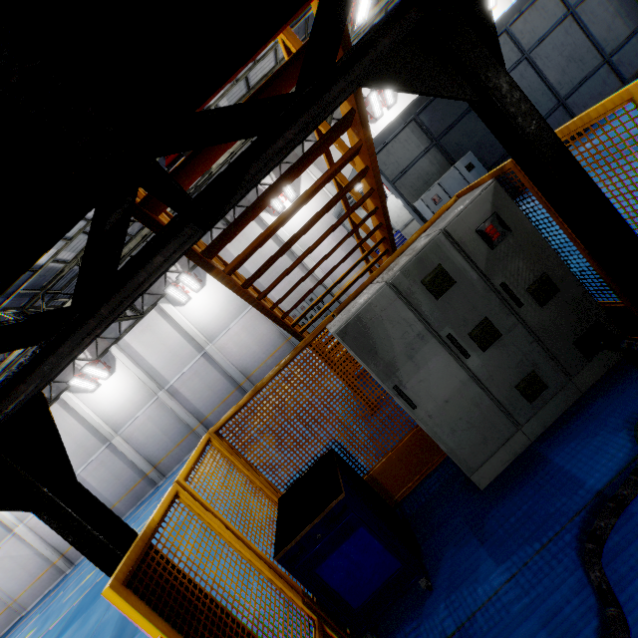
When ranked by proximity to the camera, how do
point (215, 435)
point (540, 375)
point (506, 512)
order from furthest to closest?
point (215, 435), point (540, 375), point (506, 512)

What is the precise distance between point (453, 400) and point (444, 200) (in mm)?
8294

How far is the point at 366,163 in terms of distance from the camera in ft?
12.0

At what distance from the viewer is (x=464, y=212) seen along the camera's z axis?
9.65 ft

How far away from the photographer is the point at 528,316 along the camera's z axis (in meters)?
3.06

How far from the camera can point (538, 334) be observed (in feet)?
10.1

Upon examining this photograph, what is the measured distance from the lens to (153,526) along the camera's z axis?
2203mm

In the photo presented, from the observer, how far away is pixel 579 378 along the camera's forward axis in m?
3.17

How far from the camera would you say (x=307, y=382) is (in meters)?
3.74

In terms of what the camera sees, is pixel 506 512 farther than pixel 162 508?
Yes

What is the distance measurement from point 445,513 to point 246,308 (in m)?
17.5

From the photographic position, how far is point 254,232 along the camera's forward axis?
1930 cm

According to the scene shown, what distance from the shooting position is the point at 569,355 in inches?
123

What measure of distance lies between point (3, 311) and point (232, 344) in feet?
34.8

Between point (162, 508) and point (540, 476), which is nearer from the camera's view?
point (162, 508)

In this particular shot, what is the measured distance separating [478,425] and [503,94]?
8.90ft

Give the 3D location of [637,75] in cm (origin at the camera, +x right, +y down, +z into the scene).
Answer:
(1043, -798, 1045)

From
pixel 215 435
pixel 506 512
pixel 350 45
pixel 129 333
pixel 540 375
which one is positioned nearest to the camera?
pixel 350 45

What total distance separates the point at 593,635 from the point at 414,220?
18.1 metres

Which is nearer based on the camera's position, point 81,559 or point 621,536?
point 621,536

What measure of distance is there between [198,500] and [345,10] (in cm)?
381

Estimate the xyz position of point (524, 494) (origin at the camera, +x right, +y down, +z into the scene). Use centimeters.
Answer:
(184, 157, 285)

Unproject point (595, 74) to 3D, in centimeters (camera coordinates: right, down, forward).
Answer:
(902, -798, 1040)
